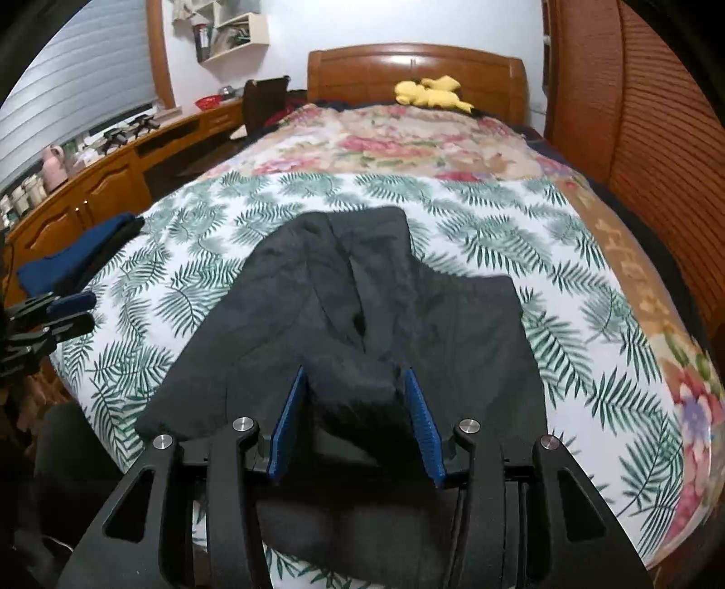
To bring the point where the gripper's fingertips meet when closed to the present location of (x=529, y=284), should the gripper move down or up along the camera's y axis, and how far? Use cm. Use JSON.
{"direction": "up", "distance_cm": 6.0}

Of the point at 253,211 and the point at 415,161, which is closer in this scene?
the point at 253,211

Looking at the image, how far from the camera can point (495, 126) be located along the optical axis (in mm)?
1171

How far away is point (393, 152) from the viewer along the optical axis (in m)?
0.830

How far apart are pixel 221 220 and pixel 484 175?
657 mm

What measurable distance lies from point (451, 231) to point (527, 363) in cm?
29.1

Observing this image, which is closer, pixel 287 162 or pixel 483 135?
pixel 287 162

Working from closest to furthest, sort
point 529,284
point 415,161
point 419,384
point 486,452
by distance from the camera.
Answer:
point 486,452 < point 419,384 < point 529,284 < point 415,161

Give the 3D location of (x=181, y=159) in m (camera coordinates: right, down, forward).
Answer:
(-1.040, -0.855, 1.288)

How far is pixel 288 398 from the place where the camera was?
90mm

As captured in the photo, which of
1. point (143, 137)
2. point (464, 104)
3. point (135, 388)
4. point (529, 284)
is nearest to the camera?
point (135, 388)

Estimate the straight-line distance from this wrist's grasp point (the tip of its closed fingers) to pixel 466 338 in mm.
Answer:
151

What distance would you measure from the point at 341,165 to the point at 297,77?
62.22 inches

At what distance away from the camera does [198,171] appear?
4.085ft

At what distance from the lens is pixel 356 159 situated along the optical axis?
2.565ft

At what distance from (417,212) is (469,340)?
33.1 cm

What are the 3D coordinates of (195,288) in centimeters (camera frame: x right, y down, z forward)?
(-24.0, -1.9, 37.3)

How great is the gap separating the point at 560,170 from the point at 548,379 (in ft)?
2.219

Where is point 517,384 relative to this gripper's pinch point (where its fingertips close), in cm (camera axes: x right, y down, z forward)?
(13.3, 3.2, 6.5)

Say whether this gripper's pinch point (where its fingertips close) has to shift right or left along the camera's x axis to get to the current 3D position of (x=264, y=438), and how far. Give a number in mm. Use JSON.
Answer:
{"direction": "left", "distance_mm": 26}

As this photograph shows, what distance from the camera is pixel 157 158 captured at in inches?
41.88

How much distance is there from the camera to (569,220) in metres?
0.404

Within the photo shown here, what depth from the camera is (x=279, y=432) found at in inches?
2.83

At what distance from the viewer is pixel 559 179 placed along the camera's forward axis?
1.701 ft

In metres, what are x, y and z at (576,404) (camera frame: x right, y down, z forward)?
(0.219, 0.102, 0.196)

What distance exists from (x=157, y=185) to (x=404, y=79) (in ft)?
5.323
